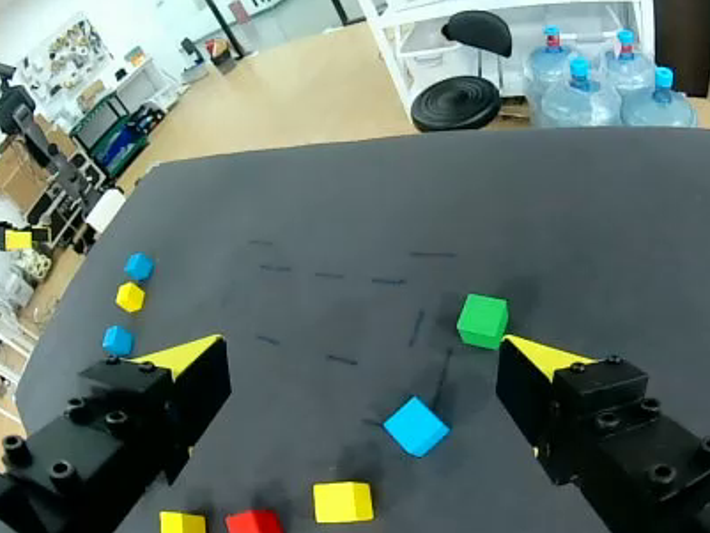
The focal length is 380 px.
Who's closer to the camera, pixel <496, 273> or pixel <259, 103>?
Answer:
pixel <496, 273>
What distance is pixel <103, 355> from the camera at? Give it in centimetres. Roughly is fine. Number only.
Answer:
47
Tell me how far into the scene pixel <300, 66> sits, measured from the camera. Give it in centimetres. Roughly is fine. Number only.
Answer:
295
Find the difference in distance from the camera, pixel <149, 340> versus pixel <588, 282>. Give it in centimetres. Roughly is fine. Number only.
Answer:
18
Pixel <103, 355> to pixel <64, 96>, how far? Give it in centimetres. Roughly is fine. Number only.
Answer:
463
